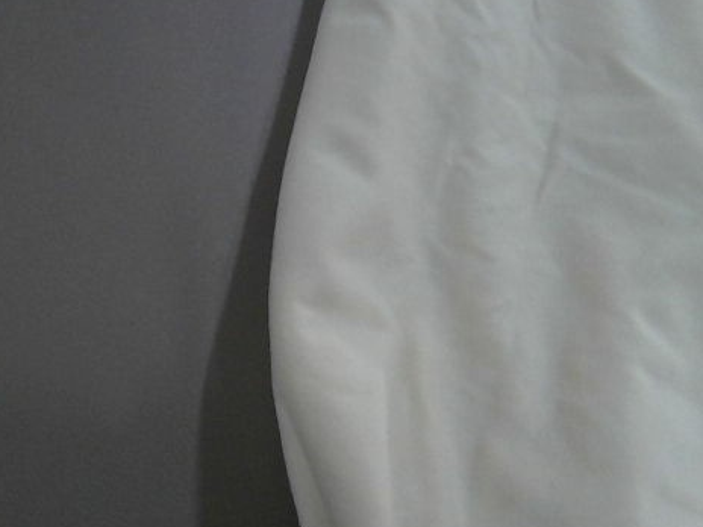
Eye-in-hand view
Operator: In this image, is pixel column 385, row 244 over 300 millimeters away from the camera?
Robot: No
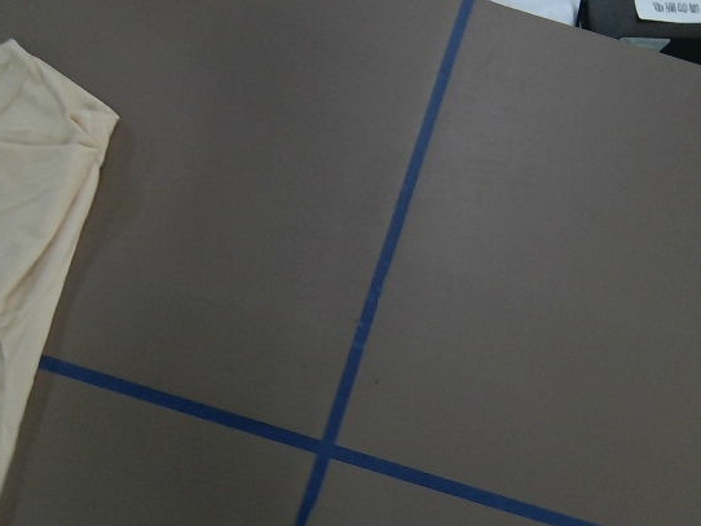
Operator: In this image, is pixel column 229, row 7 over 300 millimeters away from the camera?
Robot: Yes
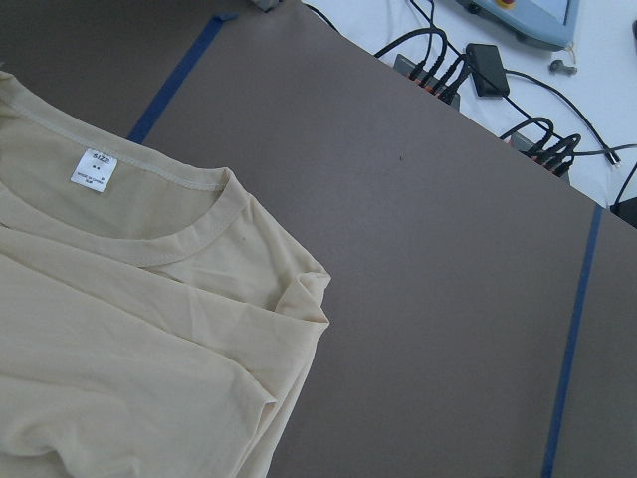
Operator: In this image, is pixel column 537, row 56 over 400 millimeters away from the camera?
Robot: Yes
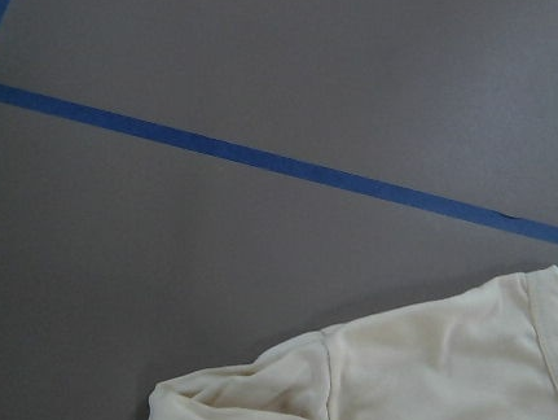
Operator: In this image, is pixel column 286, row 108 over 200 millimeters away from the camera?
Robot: Yes
